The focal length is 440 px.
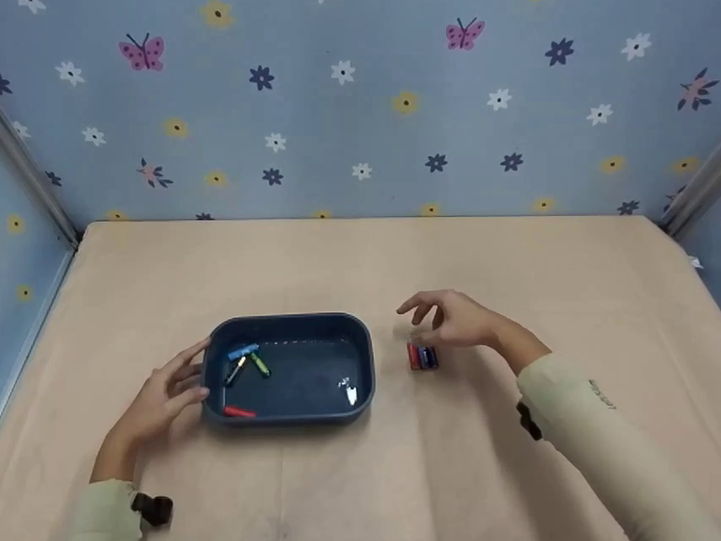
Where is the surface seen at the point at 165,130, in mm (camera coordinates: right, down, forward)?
(-332, -238, 734)

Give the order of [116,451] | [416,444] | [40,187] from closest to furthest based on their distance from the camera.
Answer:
[116,451] < [416,444] < [40,187]

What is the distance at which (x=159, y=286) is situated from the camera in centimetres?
76.7

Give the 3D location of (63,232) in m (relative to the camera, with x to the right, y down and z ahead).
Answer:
(-0.600, -0.077, 0.849)

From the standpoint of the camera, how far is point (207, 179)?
81.0 centimetres

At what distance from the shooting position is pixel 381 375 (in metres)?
0.69

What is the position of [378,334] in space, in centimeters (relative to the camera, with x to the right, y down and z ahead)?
(2.8, 10.5, 72.9)

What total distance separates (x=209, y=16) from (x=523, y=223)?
662 mm

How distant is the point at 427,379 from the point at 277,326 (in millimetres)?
249

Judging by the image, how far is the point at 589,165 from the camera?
84.0 cm

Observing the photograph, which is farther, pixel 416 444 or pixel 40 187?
pixel 40 187

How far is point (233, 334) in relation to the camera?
703mm

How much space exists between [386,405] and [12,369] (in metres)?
0.64

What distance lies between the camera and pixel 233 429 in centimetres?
62.2

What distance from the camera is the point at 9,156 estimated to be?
0.71m

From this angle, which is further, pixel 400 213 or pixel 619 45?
pixel 400 213

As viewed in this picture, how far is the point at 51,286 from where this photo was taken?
0.82m

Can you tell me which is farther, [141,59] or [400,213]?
[400,213]

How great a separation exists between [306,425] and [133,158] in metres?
0.56

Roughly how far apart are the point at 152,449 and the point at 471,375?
48.1 cm

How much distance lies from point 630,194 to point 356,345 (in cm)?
60.9

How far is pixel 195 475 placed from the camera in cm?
58.0

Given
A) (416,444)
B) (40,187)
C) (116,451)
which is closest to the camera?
(116,451)
